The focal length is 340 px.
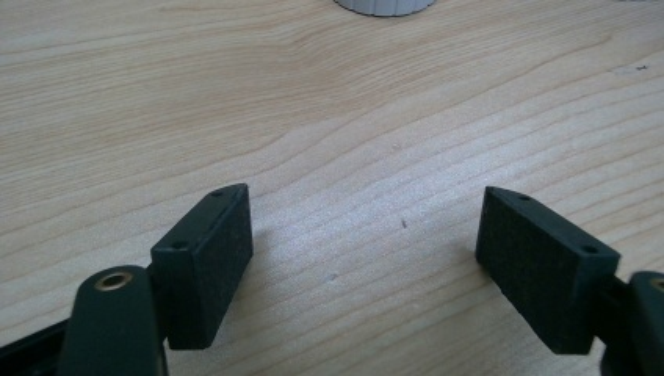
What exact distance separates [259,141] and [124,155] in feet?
0.160

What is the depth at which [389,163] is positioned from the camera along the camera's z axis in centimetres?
12.2

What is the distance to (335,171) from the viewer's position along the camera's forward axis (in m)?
0.120

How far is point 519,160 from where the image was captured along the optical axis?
12.3cm

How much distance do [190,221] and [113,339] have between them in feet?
0.091

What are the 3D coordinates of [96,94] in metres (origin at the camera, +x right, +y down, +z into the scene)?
(-0.095, -0.038, 0.136)

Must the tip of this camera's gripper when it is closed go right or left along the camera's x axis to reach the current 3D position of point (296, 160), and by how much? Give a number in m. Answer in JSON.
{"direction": "left", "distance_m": 0.023}

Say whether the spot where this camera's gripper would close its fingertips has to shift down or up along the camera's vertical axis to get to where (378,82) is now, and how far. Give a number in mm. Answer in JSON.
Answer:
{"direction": "up", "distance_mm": 50}

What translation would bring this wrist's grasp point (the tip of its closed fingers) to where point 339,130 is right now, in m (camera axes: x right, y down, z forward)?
(-0.007, -0.028, 0.016)

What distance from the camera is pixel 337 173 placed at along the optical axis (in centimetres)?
12.0

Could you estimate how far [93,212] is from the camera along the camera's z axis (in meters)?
0.111

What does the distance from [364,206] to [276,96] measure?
0.059m

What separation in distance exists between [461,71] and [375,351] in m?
0.117

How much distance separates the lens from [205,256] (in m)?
0.062

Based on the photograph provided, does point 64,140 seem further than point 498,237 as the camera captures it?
Yes

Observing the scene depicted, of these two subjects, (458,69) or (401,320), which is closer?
(401,320)

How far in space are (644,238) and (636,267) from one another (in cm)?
1.1

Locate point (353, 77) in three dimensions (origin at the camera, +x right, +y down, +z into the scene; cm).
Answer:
(1.0, -4.6, 14.2)

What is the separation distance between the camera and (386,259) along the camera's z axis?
0.105 m

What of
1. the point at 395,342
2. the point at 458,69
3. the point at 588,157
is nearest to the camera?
the point at 395,342

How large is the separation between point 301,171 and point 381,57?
0.221 feet

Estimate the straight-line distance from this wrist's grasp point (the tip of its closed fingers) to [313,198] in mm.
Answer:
17

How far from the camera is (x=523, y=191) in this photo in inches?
4.60

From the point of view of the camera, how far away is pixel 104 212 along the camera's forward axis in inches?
4.39

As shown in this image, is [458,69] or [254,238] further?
[458,69]

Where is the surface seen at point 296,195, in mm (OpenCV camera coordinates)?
(-11, 3, 115)

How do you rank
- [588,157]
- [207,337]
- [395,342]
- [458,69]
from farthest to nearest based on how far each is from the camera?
[458,69] → [588,157] → [395,342] → [207,337]
